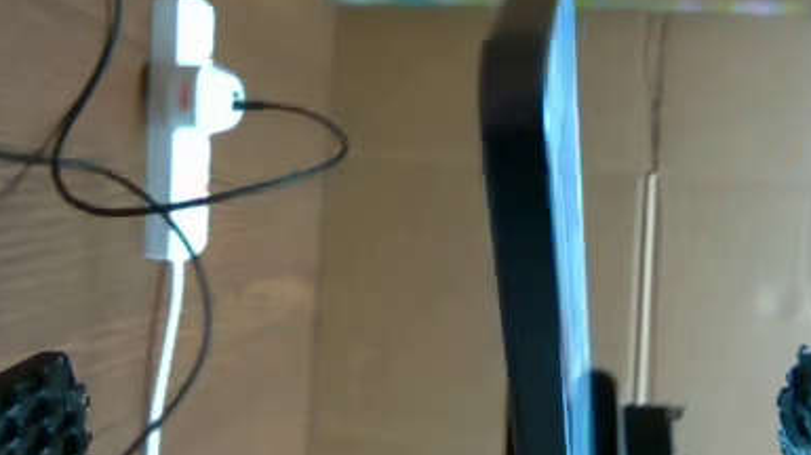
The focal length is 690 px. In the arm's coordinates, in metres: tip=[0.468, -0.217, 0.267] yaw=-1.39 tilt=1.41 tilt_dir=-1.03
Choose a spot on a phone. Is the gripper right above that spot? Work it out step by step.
Phone: pixel (531, 194)
Going straight down, the gripper lands at: (410, 393)
Gap right in the image ≈ -0.012 m (measured parallel to the ground, though from here the point appears right of the landing spot)
Gap up in the image ≈ 0.031 m
Image right, in the arm's axes = (cos(yaw), sin(yaw)) = (cos(-1.39), sin(-1.39)) = (0.180, -0.984)
Image up, in the arm's axes = (-sin(yaw), cos(yaw)) = (0.984, 0.180)
Move = gap right · image right + gap up · image up = -0.012 · (0.180, -0.984) + 0.031 · (0.984, 0.180) = (0.028, 0.017) m
New position = tip + move = (0.468, -0.217) + (0.028, 0.017) = (0.496, -0.200) m
Distance to move = √(0.028² + 0.017²) = 0.033 m
Lined up (within 0.02 m)? 0.033 ≥ 0.02, so no
